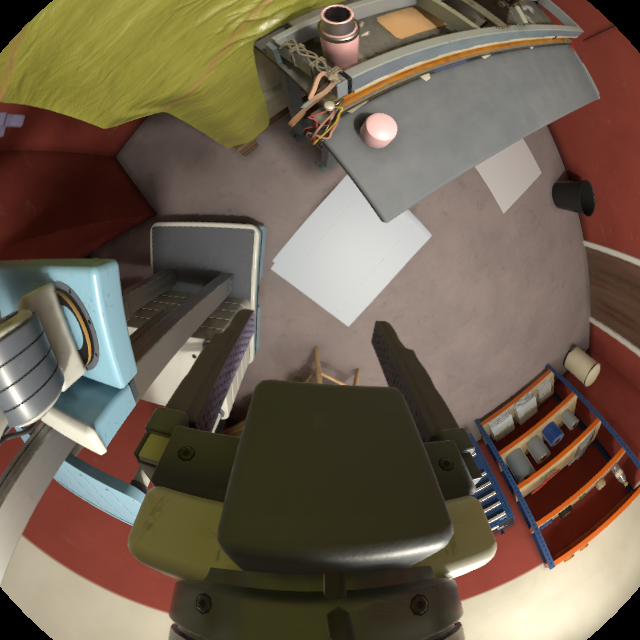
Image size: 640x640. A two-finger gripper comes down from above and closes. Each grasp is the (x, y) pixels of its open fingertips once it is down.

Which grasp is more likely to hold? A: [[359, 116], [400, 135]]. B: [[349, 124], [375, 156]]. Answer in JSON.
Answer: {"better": "A", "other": "slips"}

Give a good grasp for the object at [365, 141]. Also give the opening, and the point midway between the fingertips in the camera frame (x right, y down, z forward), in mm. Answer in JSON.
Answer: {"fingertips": [[360, 119], [395, 144]], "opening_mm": 81, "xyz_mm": [108, -350, 366]}

